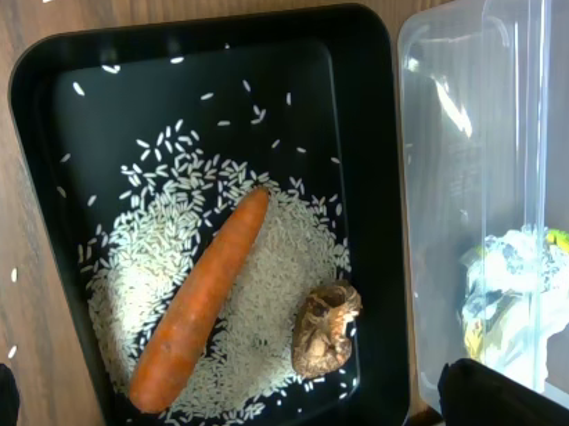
Query: Which sits closer to the camera, the spot at column 247, row 345 or the spot at column 139, row 259, in this frame?
Result: The spot at column 139, row 259.
Query: i need the depth for the spot at column 547, row 241
(Unit: meters)
Result: 0.336 m.
Query: What is the true 3D distance from the spot at column 247, row 345 to the spot at column 457, row 140? (Unit: meters)
Result: 0.203 m.
Query: What's the 3D distance the spot at column 547, row 241 to the spot at column 176, row 215? (Unit: meters)
Result: 0.260 m.
Query: Is the spot at column 457, row 140 farther from the camera than the spot at column 176, row 215?
Result: Yes.
Query: the spot at column 183, row 260 or the spot at column 524, row 403 nearer to camera
Result: The spot at column 524, row 403.
